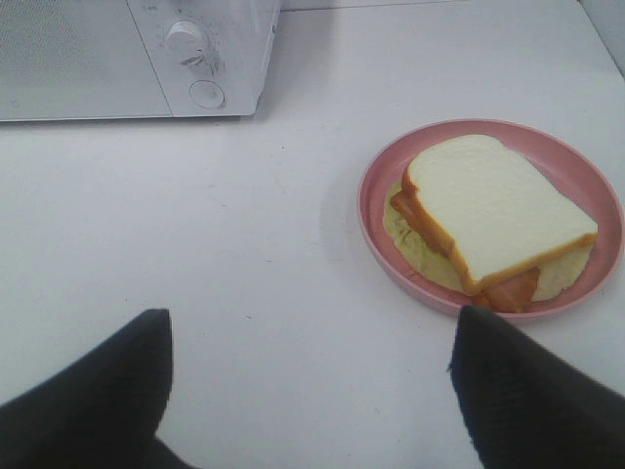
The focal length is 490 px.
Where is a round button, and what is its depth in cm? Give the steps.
Location: (205, 92)
Edges: (190, 94), (223, 94)
Size in the image = 223 - 190 = 33 px
Physical size: about 3.4 cm
Depth = focal length * physical size / size in the image = 490 * 3.4 / 33 = 50.5 cm
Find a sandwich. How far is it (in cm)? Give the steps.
Location: (476, 219)
Edges: (412, 160), (558, 293)
Size in the image = sqrt((558 - 412)^2 + (293 - 160)^2) = 197 px
Physical size: about 15.0 cm
Depth = focal length * physical size / size in the image = 490 * 15.0 / 197 = 37.3 cm
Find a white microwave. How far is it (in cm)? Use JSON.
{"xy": [81, 59], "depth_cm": 48.6}
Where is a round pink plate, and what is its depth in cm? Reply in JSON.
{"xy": [569, 171], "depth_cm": 43.6}
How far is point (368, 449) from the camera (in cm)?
32.4
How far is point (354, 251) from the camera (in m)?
0.425
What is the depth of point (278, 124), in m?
0.542
